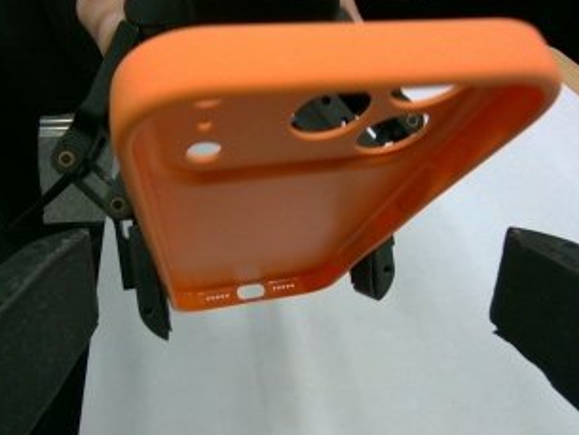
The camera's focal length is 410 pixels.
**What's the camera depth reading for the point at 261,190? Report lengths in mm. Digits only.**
88

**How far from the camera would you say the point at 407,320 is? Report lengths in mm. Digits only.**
264

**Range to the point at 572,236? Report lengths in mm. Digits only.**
335

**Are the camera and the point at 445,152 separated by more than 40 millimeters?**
yes

